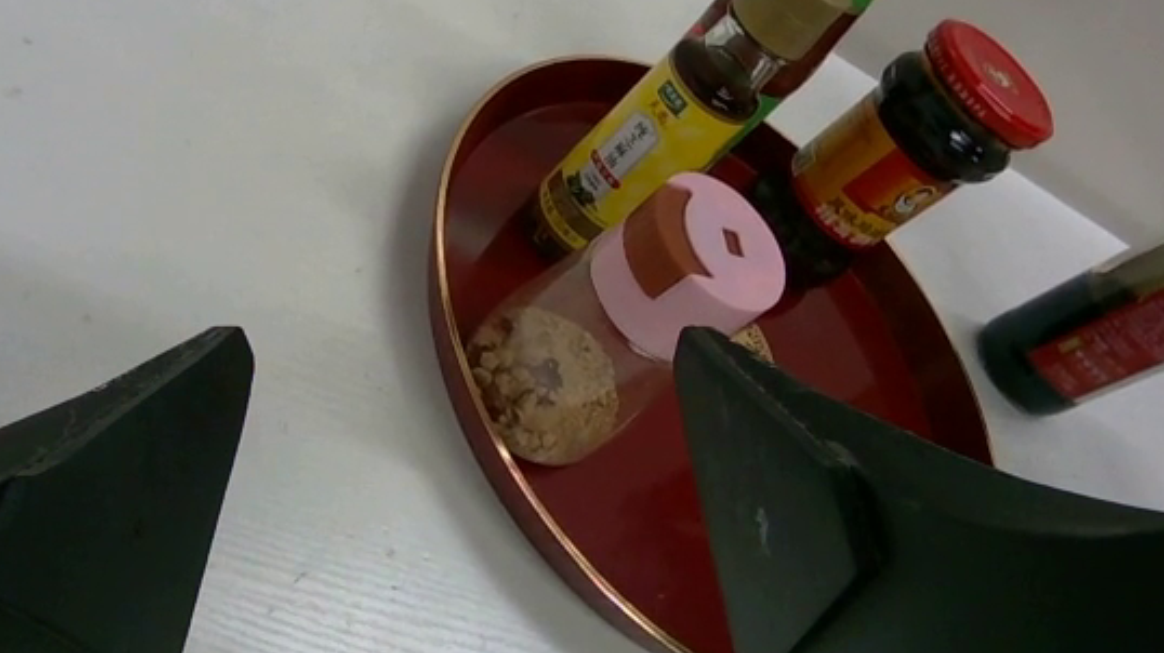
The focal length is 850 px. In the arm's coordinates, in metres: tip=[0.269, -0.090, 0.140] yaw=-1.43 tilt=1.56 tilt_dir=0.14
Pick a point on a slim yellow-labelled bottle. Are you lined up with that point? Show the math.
Slim yellow-labelled bottle: pixel (678, 120)
Where the gripper would land, going straight down: (239, 560)
Offset right in the image ≈ 0.097 m
Offset up in the image ≈ 0.138 m
Image right, in the arm's axes = (cos(yaw), sin(yaw)) = (cos(-1.43), sin(-1.43)) = (0.140, -0.990)
Image up, in the arm's axes = (-sin(yaw), cos(yaw)) = (0.990, 0.140)
Move = offset right · image right + offset up · image up = 0.097 · (0.140, -0.990) + 0.138 · (0.990, 0.140) = (0.150, -0.077) m
Target = tip + move = (0.269, -0.090) + (0.150, -0.077) = (0.419, -0.167) m
Distance to move = √(0.150² + (-0.077)²) = 0.169 m
Lined up (within 0.02 m)? 0.169 ≥ 0.02, so no
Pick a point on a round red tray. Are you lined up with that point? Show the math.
Round red tray: pixel (615, 520)
Where the gripper would land, going straight down: (239, 560)
Offset right in the image ≈ 0.129 m
Offset up in the image ≈ 0.034 m
Image right, in the arm's axes = (cos(yaw), sin(yaw)) = (cos(-1.43), sin(-1.43)) = (0.140, -0.990)
Image up, in the arm's axes = (-sin(yaw), cos(yaw)) = (0.990, 0.140)
Move = offset right · image right + offset up · image up = 0.129 · (0.140, -0.990) + 0.034 · (0.990, 0.140) = (0.052, -0.123) m
Target = tip + move = (0.269, -0.090) + (0.052, -0.123) = (0.321, -0.213) m
Distance to move = √(0.052² + (-0.123)²) = 0.134 m
Lined up (within 0.02 m)? 0.134 ≥ 0.02, so no
